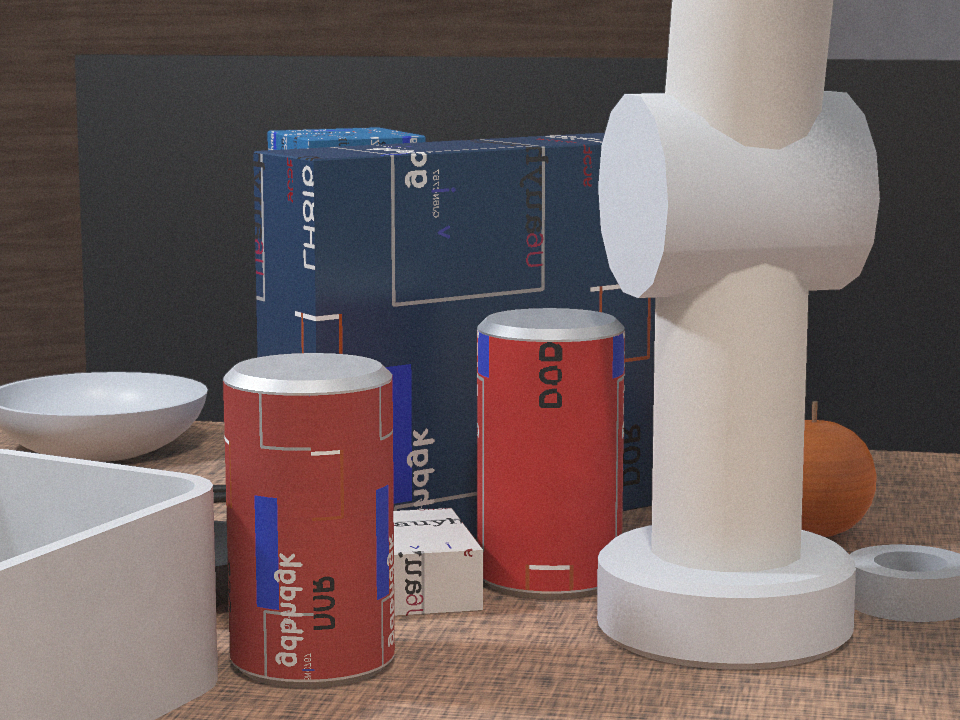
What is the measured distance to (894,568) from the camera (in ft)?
2.99

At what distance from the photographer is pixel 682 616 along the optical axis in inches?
31.82

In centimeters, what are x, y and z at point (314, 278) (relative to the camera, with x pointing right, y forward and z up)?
(-7.6, 92.7, 3.7)

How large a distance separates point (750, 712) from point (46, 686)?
0.26m

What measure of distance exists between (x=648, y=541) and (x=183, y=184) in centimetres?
75.6

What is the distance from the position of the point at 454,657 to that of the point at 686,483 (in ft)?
0.39

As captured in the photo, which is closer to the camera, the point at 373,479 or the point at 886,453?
the point at 373,479

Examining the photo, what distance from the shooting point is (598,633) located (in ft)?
2.81

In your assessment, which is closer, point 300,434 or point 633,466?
point 300,434

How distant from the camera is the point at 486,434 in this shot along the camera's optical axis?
0.90 m

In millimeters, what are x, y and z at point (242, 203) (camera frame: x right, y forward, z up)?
(-178, 1525, 117)

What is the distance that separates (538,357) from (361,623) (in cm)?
15.5

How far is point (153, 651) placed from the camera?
75.2 cm

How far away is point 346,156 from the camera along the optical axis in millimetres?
932

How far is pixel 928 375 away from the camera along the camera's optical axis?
1.45 metres

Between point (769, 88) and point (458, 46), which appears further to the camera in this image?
point (458, 46)

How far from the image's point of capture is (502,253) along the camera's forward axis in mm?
985
